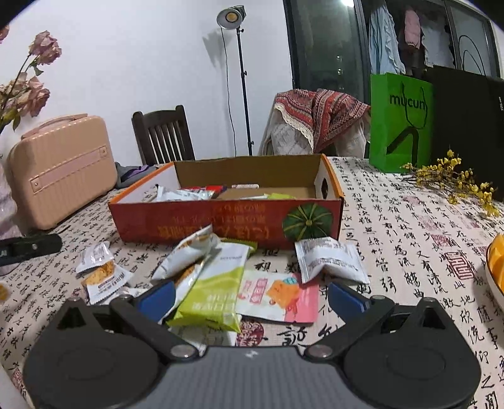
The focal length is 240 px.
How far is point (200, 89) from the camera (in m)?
1.414
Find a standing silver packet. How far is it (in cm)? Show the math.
Position in the image: (186, 252)
Edges: (176, 245), (189, 265)
Apparent size = √((189 − 176)² + (265 − 245)²) = 24 px
Physical size ≈ 2.2 cm
Distance from the camera = focal length × physical size ÷ apparent size = 240 × 2.2 ÷ 24 = 22.0 cm
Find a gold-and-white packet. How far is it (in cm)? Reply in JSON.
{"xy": [104, 274], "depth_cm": 25.0}
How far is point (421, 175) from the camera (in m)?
0.425
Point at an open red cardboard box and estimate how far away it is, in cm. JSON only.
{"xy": [227, 220], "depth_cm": 27.9}
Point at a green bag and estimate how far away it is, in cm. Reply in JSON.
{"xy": [400, 123], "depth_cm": 46.5}
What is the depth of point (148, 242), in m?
0.326
